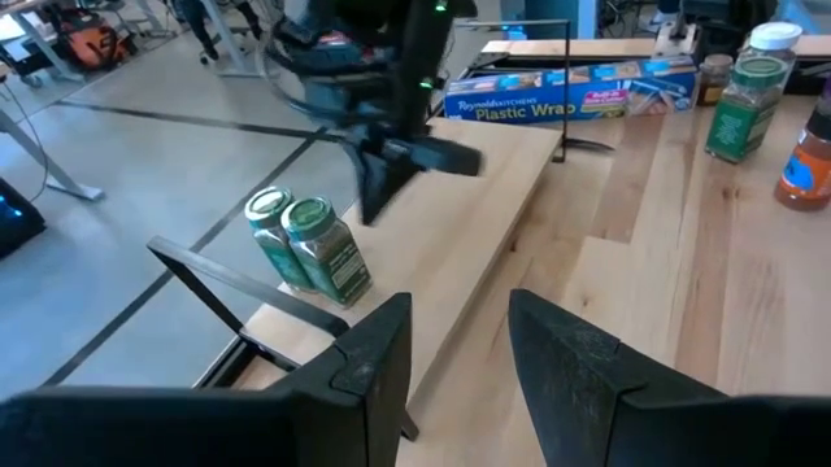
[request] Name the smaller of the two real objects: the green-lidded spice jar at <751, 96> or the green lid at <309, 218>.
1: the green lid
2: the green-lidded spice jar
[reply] 1
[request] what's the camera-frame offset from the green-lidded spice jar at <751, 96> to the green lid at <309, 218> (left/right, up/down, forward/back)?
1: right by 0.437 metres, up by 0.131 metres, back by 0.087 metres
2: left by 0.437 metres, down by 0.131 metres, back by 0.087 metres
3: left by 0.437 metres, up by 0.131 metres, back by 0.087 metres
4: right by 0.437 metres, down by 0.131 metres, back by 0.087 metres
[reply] 2
